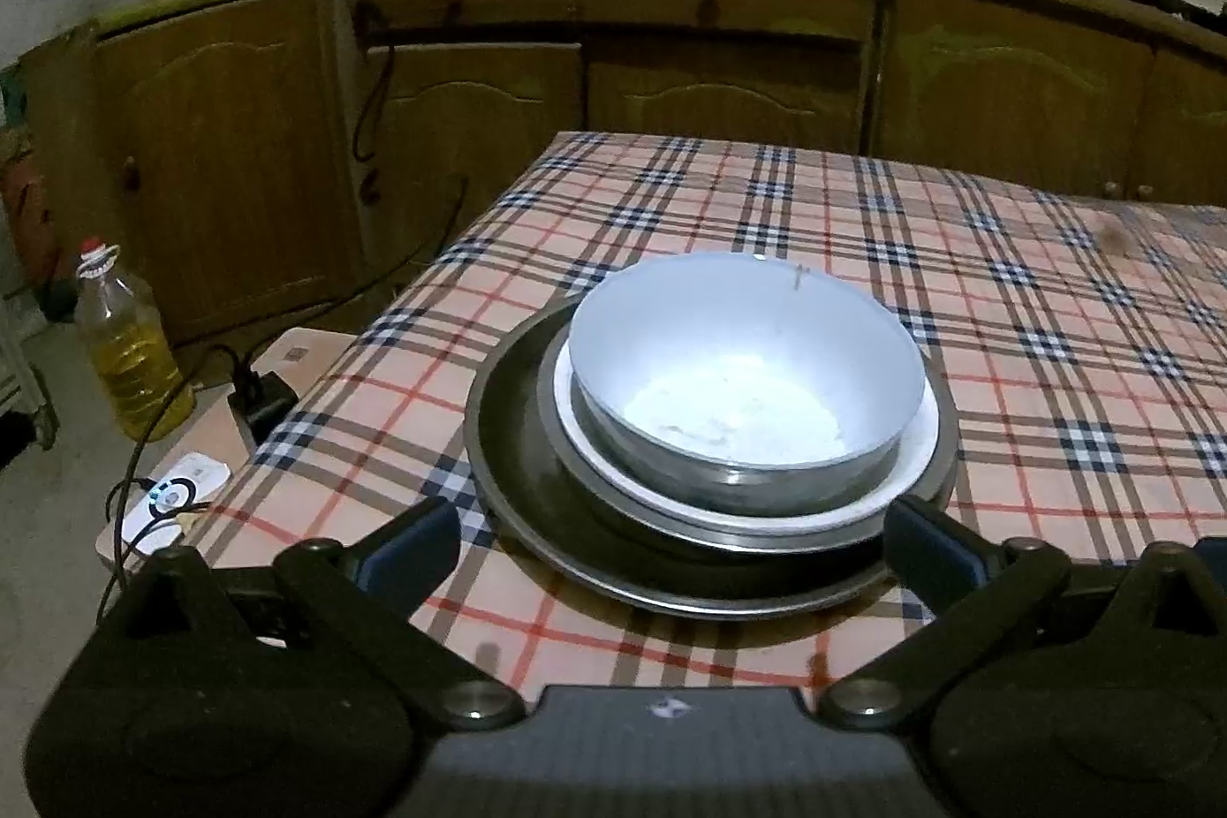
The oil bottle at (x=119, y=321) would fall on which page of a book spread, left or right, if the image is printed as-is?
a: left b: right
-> a
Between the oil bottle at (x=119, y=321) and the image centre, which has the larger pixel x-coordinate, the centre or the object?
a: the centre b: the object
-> a
